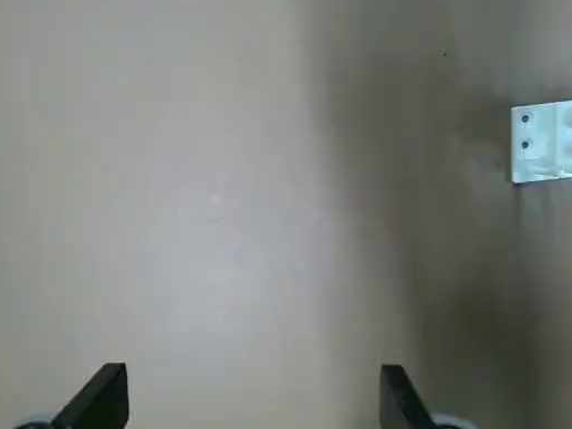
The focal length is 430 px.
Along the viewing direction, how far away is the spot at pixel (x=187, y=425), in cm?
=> about 64.8 centimeters
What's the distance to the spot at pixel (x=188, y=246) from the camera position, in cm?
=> about 59.1 centimeters
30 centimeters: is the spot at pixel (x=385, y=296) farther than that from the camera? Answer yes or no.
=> yes
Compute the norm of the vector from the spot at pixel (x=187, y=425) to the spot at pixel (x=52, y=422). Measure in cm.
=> about 61.9 centimeters
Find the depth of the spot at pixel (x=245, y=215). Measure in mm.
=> about 584 millimeters
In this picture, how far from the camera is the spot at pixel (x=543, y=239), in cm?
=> about 59.8 centimeters
